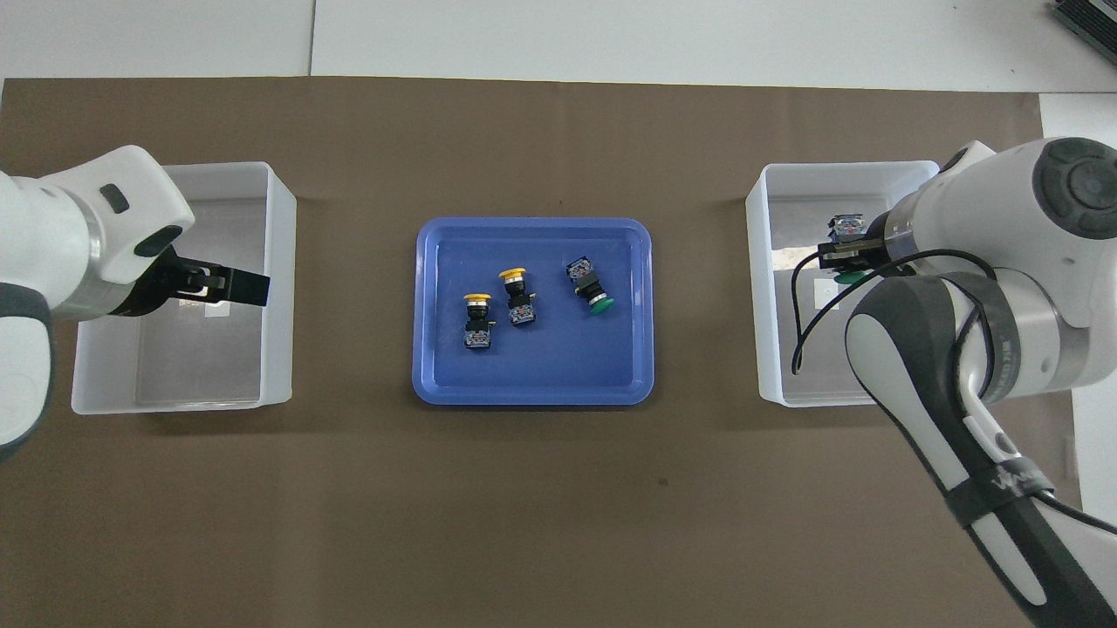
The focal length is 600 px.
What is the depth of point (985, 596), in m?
0.83
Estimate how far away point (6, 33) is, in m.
0.94
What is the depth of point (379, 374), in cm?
86.3
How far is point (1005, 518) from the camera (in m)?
0.36
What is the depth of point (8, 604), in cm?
80.7
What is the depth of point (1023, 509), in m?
0.36
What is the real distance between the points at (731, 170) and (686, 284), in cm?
19.5
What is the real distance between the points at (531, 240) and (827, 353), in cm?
46.7
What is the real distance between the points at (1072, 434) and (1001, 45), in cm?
60.6
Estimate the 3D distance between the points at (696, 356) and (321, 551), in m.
0.60
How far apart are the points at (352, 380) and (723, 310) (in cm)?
55.1
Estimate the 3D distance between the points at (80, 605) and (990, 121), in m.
1.50
